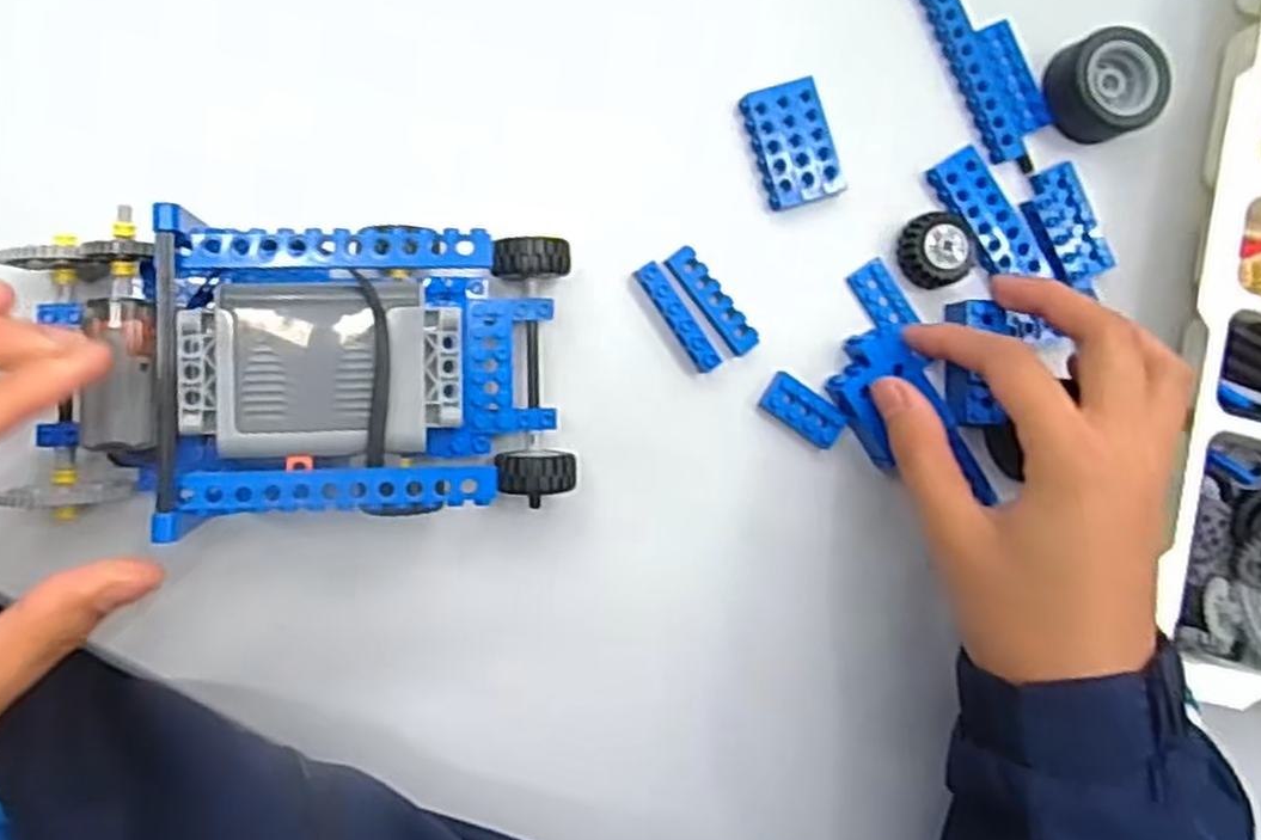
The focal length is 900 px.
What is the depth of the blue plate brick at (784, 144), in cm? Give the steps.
Edges: (771, 85), (809, 206)
Actual size ≈ 5.1 cm
Size in pixels = √((809 − 771)² + (206 − 85)²) = 127 px
Depth = focal length × actual size ÷ size in pixels = 900 × 5.1 ÷ 127 = 36.1 cm
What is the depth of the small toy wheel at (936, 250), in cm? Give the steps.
Edges: (895, 251), (978, 252)
Actual size ≈ 3.3 cm
Size in pixels = √((978 − 895)² + (252 − 251)²) = 83 px
Depth = focal length × actual size ÷ size in pixels = 900 × 3.3 ÷ 83 = 35.8 cm
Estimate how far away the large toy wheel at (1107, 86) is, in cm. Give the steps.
Edges: (1041, 87), (1172, 86)
Actual size ≈ 5.3 cm
Size in pixels = √((1172 − 1041)² + (87 − 86)²) = 131 px
Depth = focal length × actual size ÷ size in pixels = 900 × 5.3 ÷ 131 = 36.4 cm
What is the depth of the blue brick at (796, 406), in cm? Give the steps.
Edges: (766, 385), (841, 437)
Actual size ≈ 3.5 cm
Size in pixels = √((841 − 766)² + (437 − 385)²) = 91 px
Depth = focal length × actual size ÷ size in pixels = 900 × 3.5 ÷ 91 = 34.6 cm
